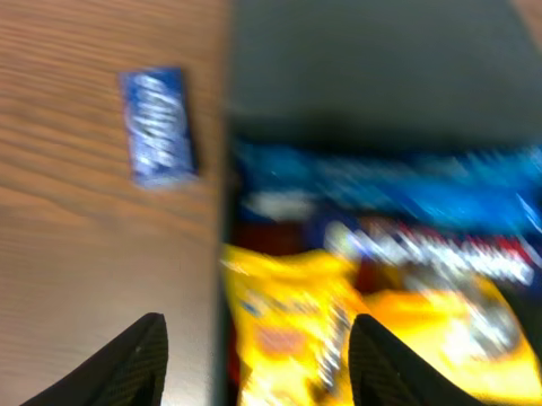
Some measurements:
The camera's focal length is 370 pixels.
1. Seen from the wrist camera, is moving the small blue packet seen at column 156, row 117 toward the yellow packet seen at column 294, row 299 a move to the right or to the left?
right
2. On the screen, which way vertically is the small blue packet seen at column 156, row 117 from the yellow packet seen at column 294, row 299? Up or down?
up
